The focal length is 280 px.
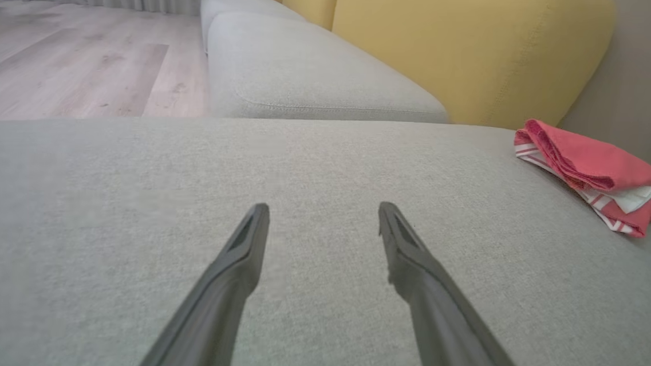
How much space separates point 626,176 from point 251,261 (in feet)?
1.42

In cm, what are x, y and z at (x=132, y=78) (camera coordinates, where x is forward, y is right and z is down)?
(136.0, -96.1, -52.3)

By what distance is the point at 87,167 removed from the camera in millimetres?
227

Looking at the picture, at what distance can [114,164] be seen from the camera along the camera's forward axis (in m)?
0.24

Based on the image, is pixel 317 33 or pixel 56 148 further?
pixel 317 33

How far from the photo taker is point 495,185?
0.32 metres

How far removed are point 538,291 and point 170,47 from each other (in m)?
2.32

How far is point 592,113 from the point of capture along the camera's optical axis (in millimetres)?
719

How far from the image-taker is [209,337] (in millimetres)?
59

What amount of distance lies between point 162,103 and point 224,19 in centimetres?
44.0

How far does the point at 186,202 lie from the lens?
21.2cm

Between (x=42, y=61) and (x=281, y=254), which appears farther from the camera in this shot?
(x=42, y=61)

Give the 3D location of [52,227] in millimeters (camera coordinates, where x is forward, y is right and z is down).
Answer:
(174, -180, 29)

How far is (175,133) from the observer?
299 mm

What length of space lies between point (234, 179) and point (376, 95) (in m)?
0.48

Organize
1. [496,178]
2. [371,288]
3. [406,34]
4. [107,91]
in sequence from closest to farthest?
[371,288] < [496,178] < [406,34] < [107,91]

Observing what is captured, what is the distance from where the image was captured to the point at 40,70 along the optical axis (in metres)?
1.26
